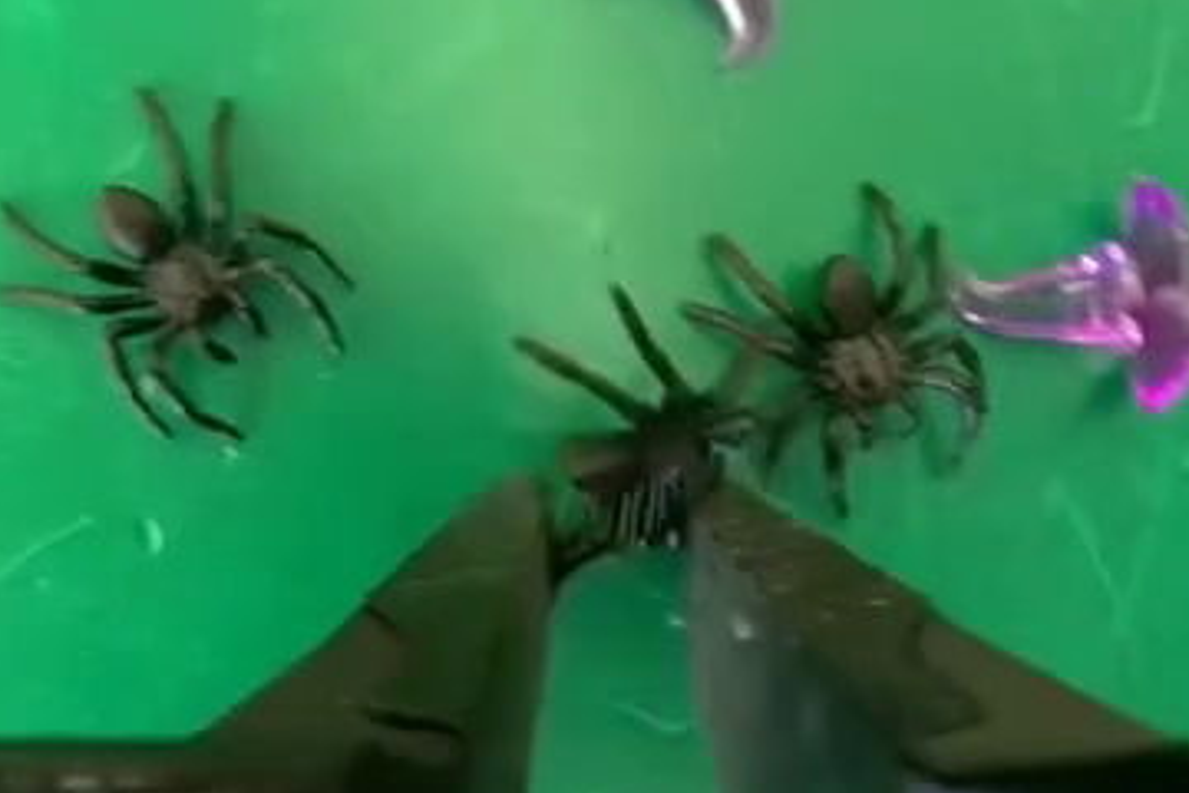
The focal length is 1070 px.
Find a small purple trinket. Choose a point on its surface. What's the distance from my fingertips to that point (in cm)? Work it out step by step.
Where the fingertips would meet: at (610, 517), depth ~ 11.0 cm
Small purple trinket: at (1114, 299), depth ~ 9.9 cm
Forward = object depth - fingertip depth = 9.9 - 11.0 = -1.1 cm
Right of the fingertips ~ 4.6 cm
Down from the fingertips ~ -2.2 cm
Total distance = sqrt(forward**2 + right**2 + down**2) = sqrt((-1.1)**2 + 4.6**2 + (-2.2)**2) = 5.2 cm
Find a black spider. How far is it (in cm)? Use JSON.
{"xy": [189, 265], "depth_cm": 8.9}
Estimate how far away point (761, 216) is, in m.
0.10
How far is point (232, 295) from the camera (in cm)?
9.0
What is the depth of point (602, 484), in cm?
9.3
